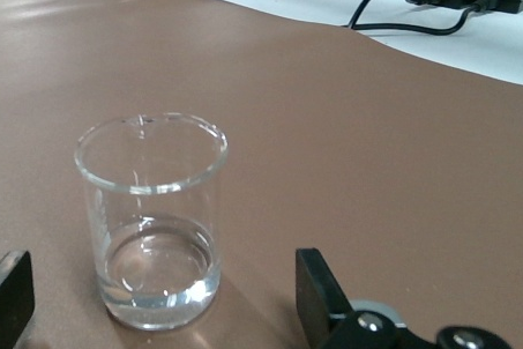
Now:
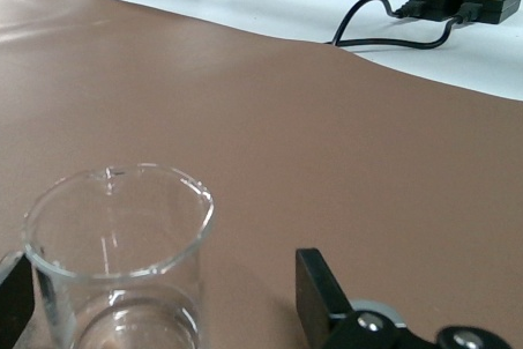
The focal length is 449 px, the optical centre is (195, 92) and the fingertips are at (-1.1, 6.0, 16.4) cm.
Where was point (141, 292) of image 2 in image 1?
[165, 222]
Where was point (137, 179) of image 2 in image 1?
[165, 126]
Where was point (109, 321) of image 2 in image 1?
[137, 244]
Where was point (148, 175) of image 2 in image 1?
[173, 122]
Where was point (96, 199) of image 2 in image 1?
[131, 141]
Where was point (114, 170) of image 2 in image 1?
[146, 118]
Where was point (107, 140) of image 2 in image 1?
[133, 106]
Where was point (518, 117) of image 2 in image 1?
out of view
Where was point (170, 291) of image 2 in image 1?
[188, 223]
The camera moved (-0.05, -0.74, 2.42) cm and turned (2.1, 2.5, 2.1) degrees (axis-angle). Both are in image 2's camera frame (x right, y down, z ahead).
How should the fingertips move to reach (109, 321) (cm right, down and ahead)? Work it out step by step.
Match in image 1: (137, 244)
Lens distortion: small
With the camera's turn undone = (137, 244) rotated by (-2.1, -2.5, -2.1) degrees = (122, 266)
Disparity in y = 266 - 321 = -55 px
Pixels from centre = 266 - 92 = 174 px
Depth = (focal length * move down - pixels from centre * move ahead) / disparity = (449 * (-0.74) - 174 * 2.42) / (-55) = (-332.26 - 421.08) / (-55) = -753.34 / (-55) = 13.7 cm
Right of the camera = (x - centre x) * depth / focal length = (109 - 195) * 13.7 / 449 = -2.6 cm
Down from the camera = (y - centre y) * depth / focal length = (321 - 92) * 13.7 / 449 = 7.0 cm
Offset = (right, down, depth) - fingertips = (-2.6, 7.0, 13.7) - (-1.1, 6.0, 16.4) = (-1.5, 1.0, -2.7) cm
Between the fingers? maybe
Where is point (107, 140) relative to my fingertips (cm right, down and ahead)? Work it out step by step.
Match in image 1: (133, 106)
Lens distortion: small
With the camera's turn undone = (133, 106) rotated by (-2.1, -2.5, -2.1) degrees = (114, 125)
Disparity in y = 125 - 140 = -15 px
Pixels from centre = 125 - 92 = 33 px
Depth = (focal length * move down - pixels from centre * move ahead) / disparity = (449 * (-0.74) - 33 * 2.42) / (-15) = (-332.26 - 79.86) / (-15) = -412.12 / (-15) = 27.5 cm
Right of the camera = (x - centre x) * depth / focal length = (107 - 195) * 27.5 / 449 = -5.4 cm
Down from the camera = (y - centre y) * depth / focal length = (140 - 92) * 27.5 / 449 = 2.9 cm
Offset = (right, down, depth) - fingertips = (-5.4, 2.9, 27.5) - (-1.1, 6.0, 16.4) = (-4.3, -3.1, 11.1) cm
Between the fingers? no
